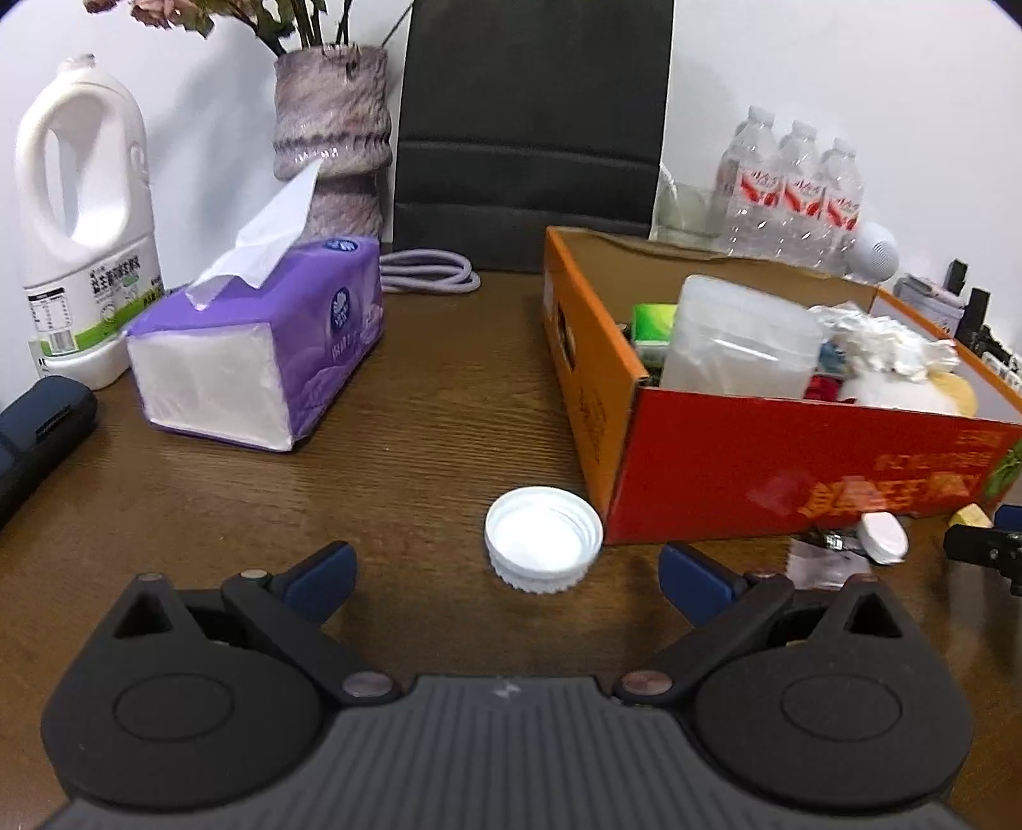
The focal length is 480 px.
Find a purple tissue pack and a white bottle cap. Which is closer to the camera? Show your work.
Purple tissue pack: at (250, 370), depth ≈ 18.4 cm
White bottle cap: at (544, 537), depth ≈ 16.2 cm
Compare the depths: 16.2 < 18.4
Closer to the camera: white bottle cap
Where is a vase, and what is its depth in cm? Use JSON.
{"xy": [331, 90], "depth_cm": 36.2}
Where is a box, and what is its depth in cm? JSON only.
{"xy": [672, 465], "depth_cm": 15.7}
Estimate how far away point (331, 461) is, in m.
0.210
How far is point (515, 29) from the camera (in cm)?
33.6
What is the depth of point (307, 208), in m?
0.214
